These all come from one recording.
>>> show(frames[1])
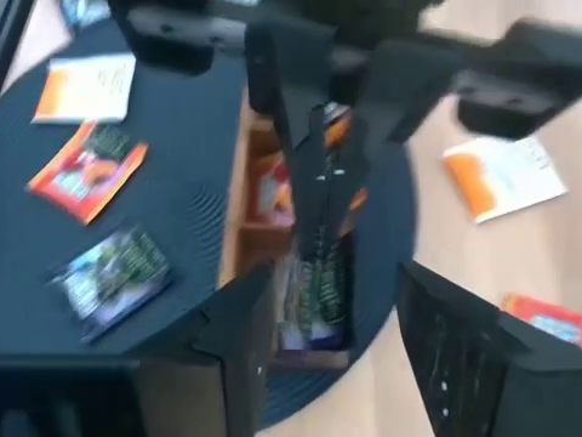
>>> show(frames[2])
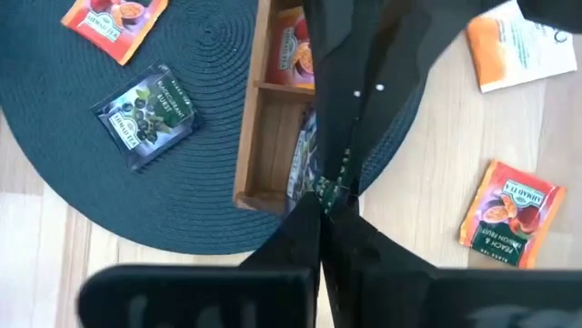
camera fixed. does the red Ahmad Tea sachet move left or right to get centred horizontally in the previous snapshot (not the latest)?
Right.
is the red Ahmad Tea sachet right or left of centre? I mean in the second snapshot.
Right.
